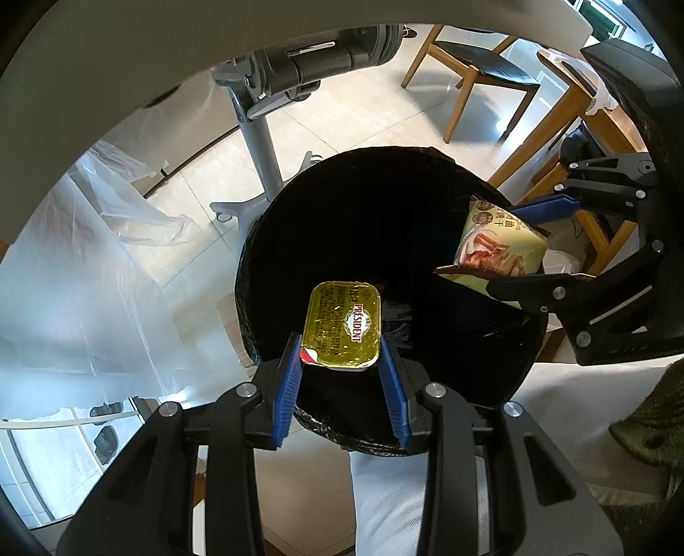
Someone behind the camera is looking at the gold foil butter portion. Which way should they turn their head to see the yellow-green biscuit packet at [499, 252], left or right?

Right

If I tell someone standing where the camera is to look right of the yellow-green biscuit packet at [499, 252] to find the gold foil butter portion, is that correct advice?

No

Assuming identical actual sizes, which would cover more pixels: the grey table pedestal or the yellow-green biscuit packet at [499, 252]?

The yellow-green biscuit packet

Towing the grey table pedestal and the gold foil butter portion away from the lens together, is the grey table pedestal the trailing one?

No

